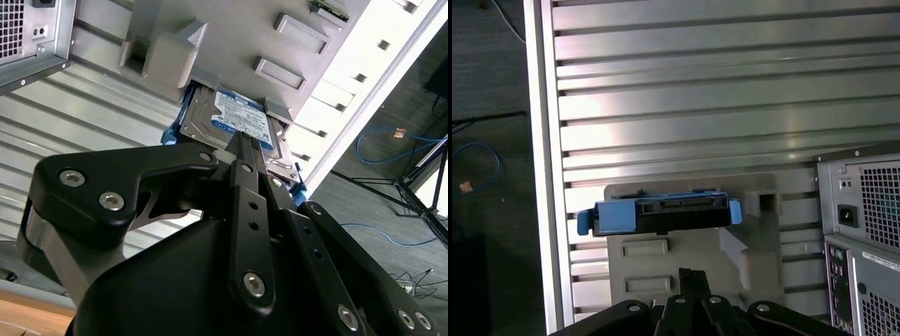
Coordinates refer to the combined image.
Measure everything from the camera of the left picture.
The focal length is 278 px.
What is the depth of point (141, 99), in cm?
34.5
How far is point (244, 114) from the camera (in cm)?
27.6
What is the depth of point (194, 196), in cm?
11.0
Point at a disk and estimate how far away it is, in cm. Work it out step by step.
Location: (238, 119)
Edge pixels: (189, 105), (289, 147)
Size in pixels = sqrt((289 - 189)**2 + (147 - 105)**2) = 108 px
Real size ~ 9.8 cm
Distance = focal length * real size / size in pixels = 278 * 9.8 / 108 = 25.2 cm
